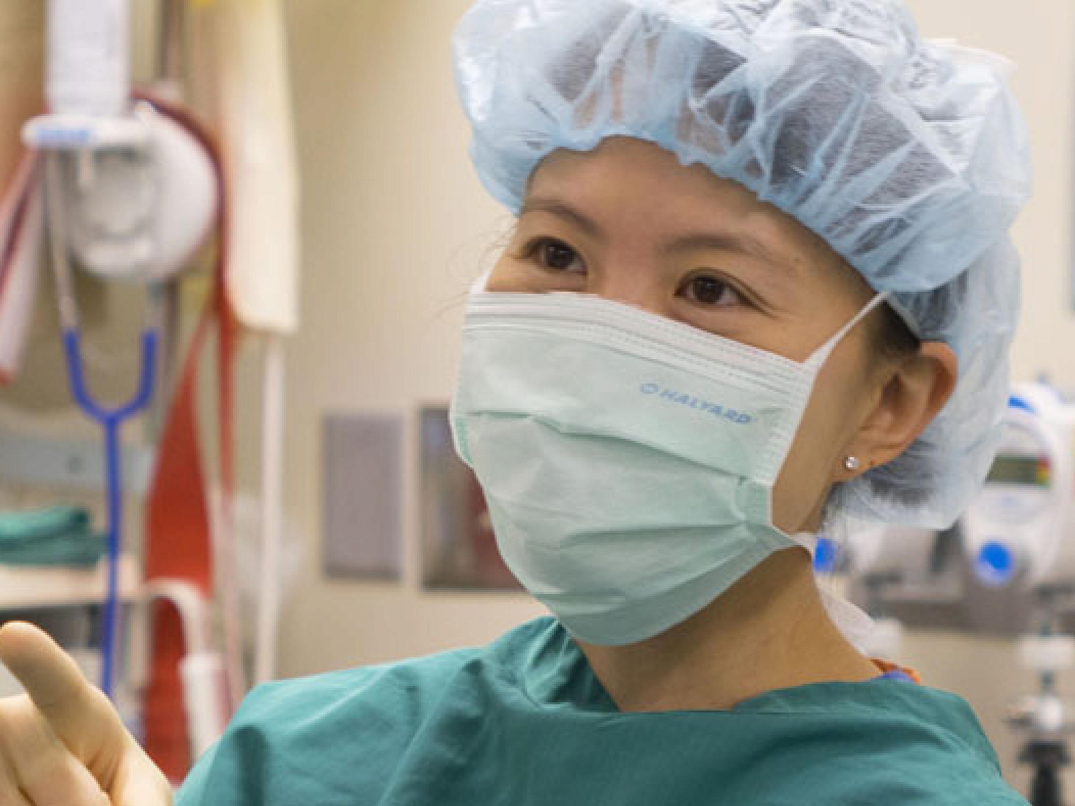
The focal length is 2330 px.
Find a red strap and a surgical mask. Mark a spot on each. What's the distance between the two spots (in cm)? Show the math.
Red strap: pixel (188, 497), depth ≈ 183.6 cm
Surgical mask: pixel (625, 454), depth ≈ 92.3 cm
Gap in the image plane ≈ 31.4 cm
Depth gap = 183.6 − 92.3 = 91.3 cm
Total distance = √(gap in the image plane² + depth gap²) = √(31.4² + 91.3²) = 96.5 cm
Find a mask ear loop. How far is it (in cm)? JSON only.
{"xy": [844, 332], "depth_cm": 93.5}
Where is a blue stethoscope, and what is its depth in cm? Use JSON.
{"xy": [97, 412], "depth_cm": 173.3}
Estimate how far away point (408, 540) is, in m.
2.06
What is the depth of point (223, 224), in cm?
185.0
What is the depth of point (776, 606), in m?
0.95
